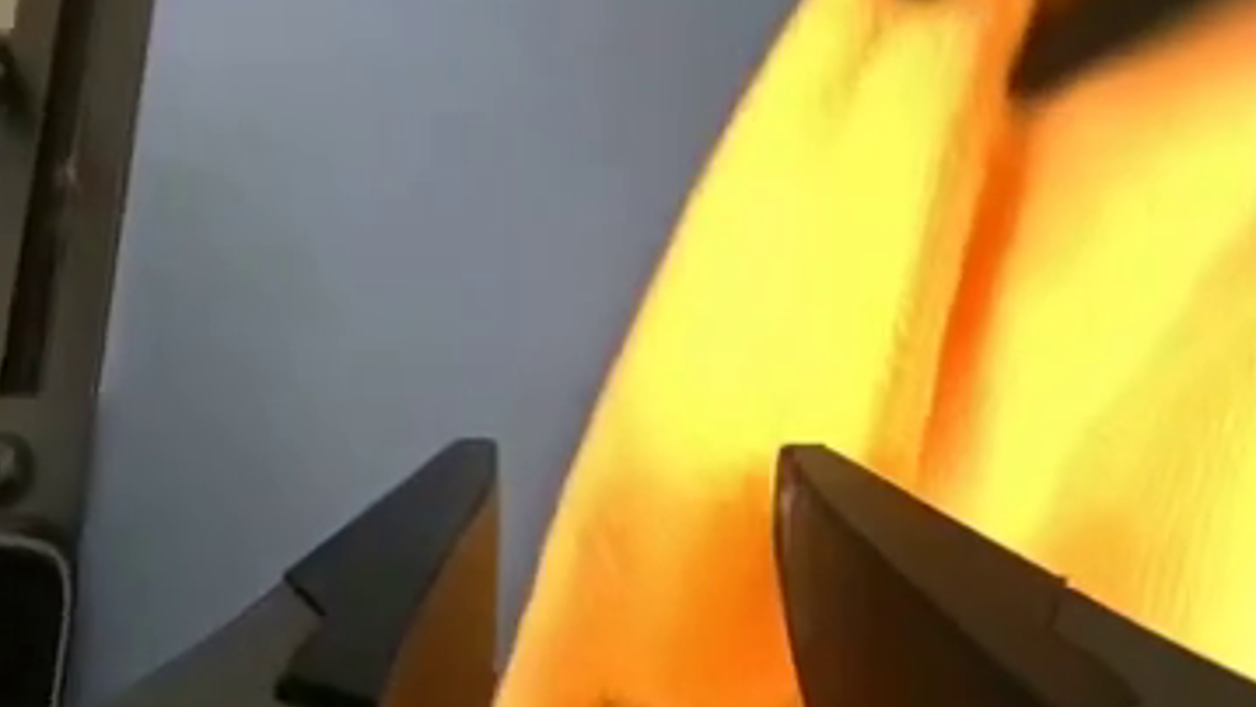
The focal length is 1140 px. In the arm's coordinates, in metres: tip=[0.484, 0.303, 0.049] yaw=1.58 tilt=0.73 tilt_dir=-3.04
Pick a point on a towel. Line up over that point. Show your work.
Towel: pixel (1198, 309)
Spot straight below the gripper: (633, 535)
Error right in the picture ≈ 0.073 m
Error up in the picture ≈ 0.029 m
Picture right, in the arm's axes = (cos(yaw), sin(yaw)) = (cos(1.58), sin(1.58)) = (-0.009, 1.000)
Picture up, in the arm's axes = (-sin(yaw), cos(yaw)) = (-1.000, -0.009)
Move = error right · picture right + error up · picture up = 0.073 · (-0.009, 1.000) + 0.029 · (-1.000, -0.009) = (-0.030, 0.073) m
Target = tip + move = (0.484, 0.303) + (-0.030, 0.073) = (0.454, 0.376) m
Distance to move = √((-0.030)² + 0.073²) = 0.079 m
Lined up before the move (within 0.02 m)? 0.079 ≥ 0.02, so no
